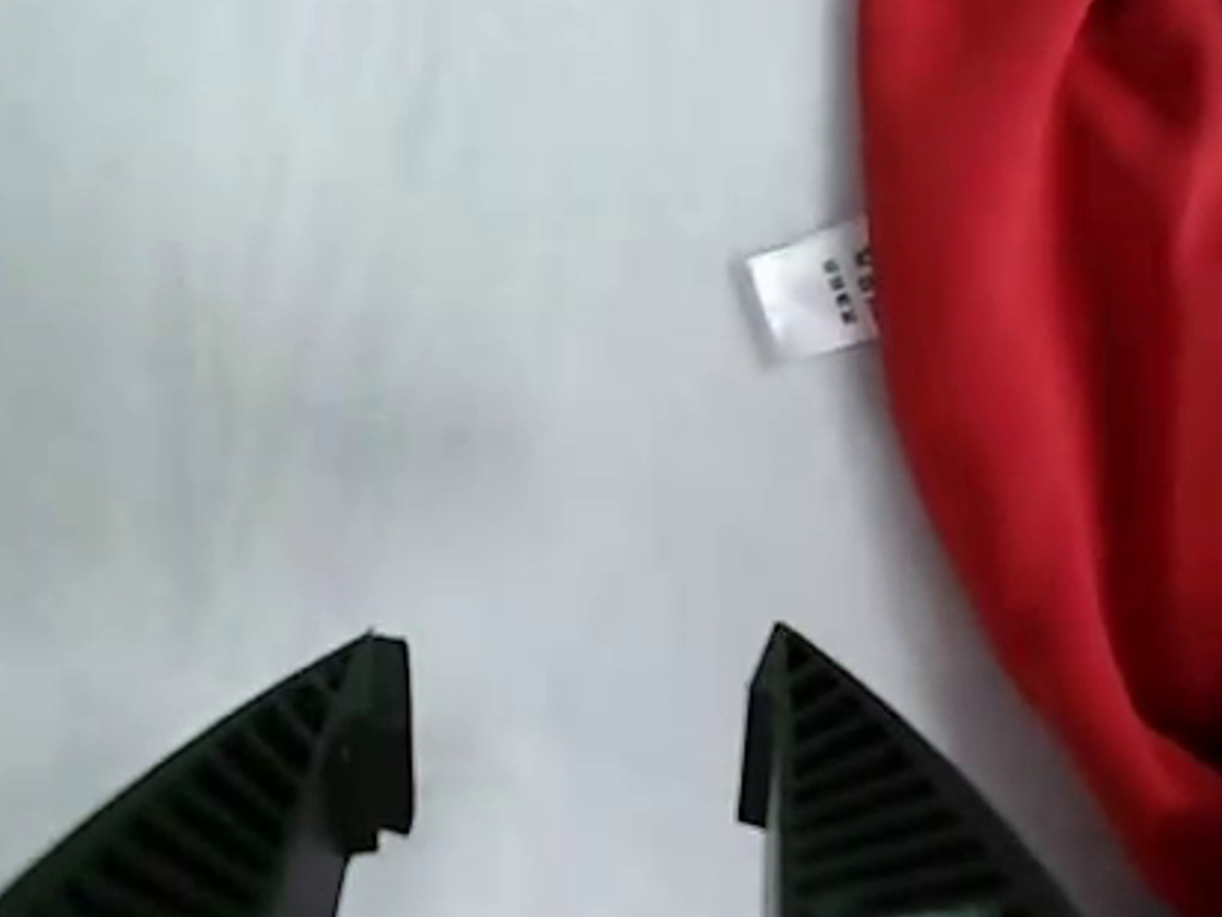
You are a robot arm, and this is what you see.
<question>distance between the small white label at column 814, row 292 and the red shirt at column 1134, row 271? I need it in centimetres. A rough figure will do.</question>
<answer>The distance separating the small white label and the red shirt is roughly 4 cm.</answer>
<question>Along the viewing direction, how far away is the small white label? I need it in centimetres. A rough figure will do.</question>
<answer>The small white label is at a depth of 18 cm.</answer>
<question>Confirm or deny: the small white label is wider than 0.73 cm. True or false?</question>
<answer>True</answer>
